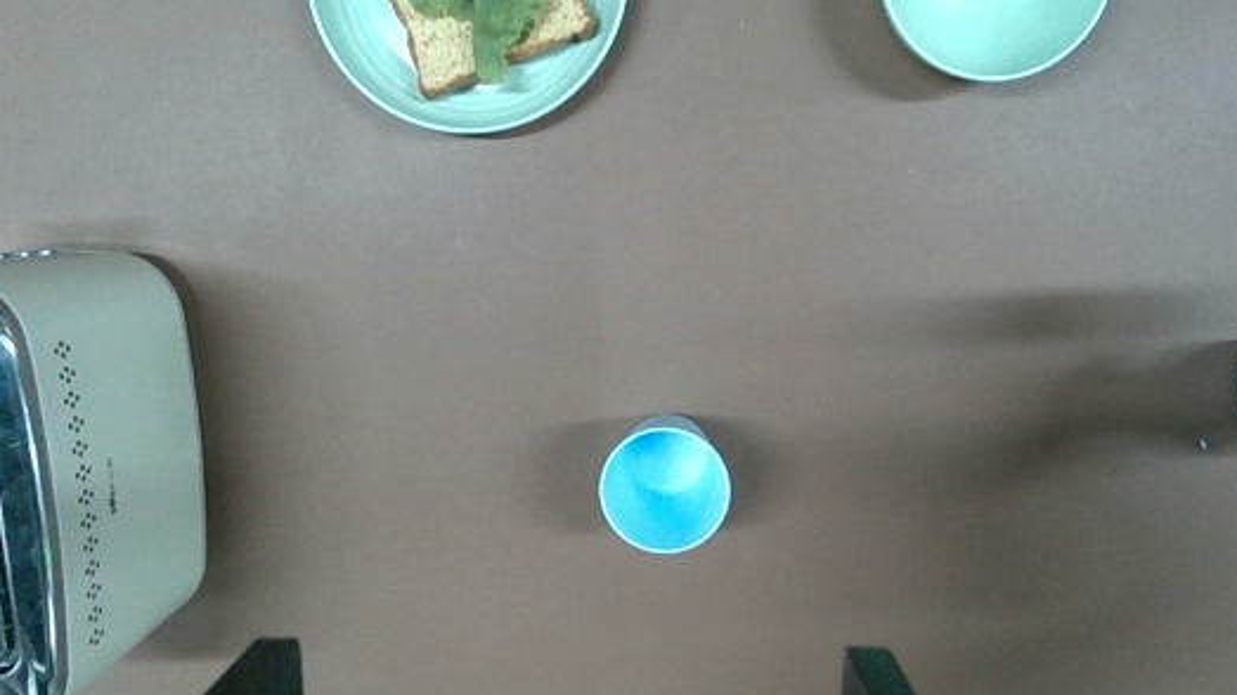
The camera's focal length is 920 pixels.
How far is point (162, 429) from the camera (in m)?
0.562
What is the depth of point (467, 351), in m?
0.614
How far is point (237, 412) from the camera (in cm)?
62.3
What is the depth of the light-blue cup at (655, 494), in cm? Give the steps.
Real span ≈ 8.6 cm
Edge pixels: (610, 526), (715, 452)
Apparent span = √((715 − 610)² + (526 − 452)²) = 128 px
Depth = focal length × real span ÷ apparent span = 920 × 8.6 ÷ 128 = 61.8 cm
